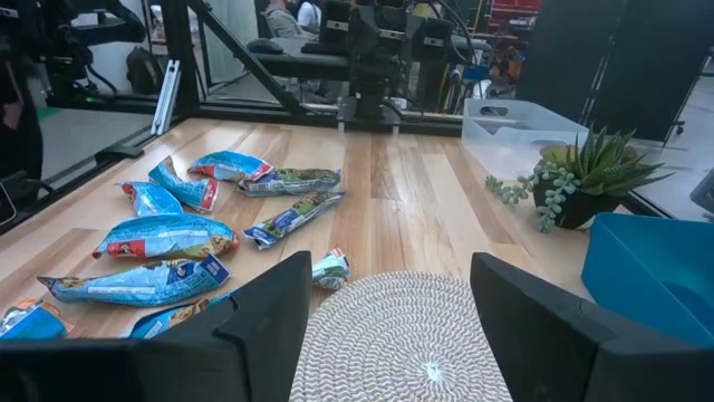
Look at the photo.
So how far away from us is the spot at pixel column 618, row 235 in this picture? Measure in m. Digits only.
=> 0.340
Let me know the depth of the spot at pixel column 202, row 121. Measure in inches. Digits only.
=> 27.8
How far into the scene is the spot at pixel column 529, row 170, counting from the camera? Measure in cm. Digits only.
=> 52.4
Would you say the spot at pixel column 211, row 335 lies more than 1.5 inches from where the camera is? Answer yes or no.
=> Yes
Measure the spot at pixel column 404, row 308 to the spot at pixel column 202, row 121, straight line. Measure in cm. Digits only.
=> 59.3
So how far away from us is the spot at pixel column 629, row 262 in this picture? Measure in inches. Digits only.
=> 10.9
